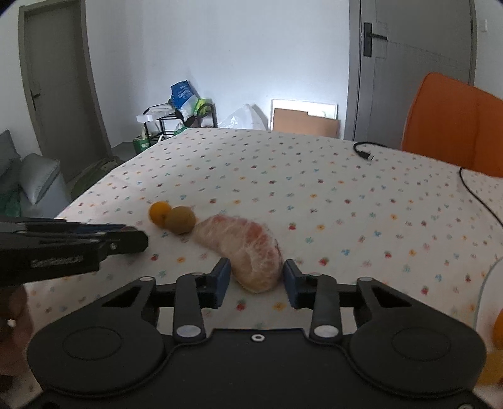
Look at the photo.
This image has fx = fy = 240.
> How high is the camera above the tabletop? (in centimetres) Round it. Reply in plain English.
It's 14 centimetres up.
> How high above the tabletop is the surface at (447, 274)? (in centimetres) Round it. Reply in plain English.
It's 0 centimetres up.
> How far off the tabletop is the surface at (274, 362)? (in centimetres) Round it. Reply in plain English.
It's 9 centimetres up.
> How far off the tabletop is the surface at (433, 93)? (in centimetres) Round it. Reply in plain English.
Its height is 10 centimetres.
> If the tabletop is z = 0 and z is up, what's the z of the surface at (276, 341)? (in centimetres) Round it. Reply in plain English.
It's 8 centimetres up.
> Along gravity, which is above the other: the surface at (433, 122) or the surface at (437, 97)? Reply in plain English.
It's the surface at (437, 97).
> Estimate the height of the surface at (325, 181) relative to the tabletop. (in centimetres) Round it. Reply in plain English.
Its height is 0 centimetres.
